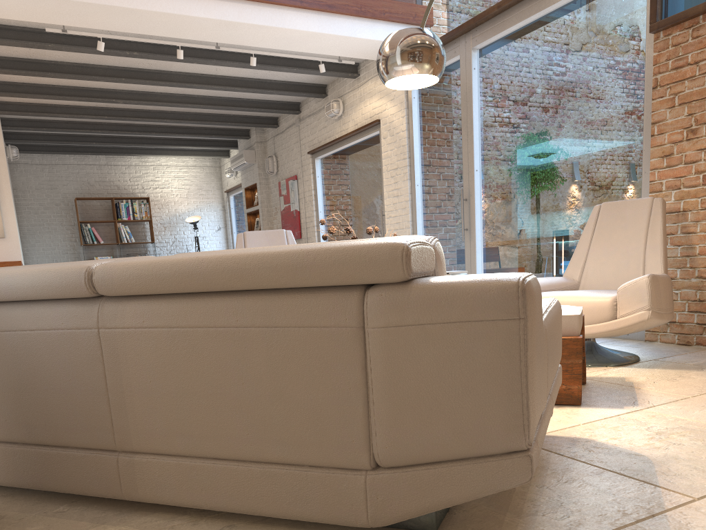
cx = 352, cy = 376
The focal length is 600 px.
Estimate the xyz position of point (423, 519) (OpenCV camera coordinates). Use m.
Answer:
(0.18, 0.37, 1.54)

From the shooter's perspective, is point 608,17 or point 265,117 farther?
point 265,117

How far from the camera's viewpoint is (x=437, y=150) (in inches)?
248

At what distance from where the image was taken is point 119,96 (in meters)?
7.73

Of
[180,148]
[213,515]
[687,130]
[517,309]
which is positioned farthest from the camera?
[180,148]

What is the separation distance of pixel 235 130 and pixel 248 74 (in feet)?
9.62

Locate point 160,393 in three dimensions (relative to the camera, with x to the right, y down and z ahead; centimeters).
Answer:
(-52, 5, 164)

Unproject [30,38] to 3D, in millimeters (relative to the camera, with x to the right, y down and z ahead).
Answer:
(-3054, -3201, 5695)

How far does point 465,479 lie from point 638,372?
94.2 inches

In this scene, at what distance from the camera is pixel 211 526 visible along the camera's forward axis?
1666mm

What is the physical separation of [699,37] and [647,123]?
56 centimetres

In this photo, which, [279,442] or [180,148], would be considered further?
[180,148]

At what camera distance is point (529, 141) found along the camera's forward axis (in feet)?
17.0

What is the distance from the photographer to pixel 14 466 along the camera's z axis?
1.92m

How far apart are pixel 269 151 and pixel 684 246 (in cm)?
771

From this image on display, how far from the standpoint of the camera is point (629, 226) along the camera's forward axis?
12.9 feet

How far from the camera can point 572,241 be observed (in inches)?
194

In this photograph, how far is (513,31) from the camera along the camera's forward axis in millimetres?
5153

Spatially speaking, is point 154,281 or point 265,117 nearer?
point 154,281

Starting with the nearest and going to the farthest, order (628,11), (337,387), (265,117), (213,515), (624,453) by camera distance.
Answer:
1. (337,387)
2. (213,515)
3. (624,453)
4. (628,11)
5. (265,117)

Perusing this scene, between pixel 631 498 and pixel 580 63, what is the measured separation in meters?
4.14

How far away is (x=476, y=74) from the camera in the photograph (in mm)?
5615

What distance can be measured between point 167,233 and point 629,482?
1194 cm
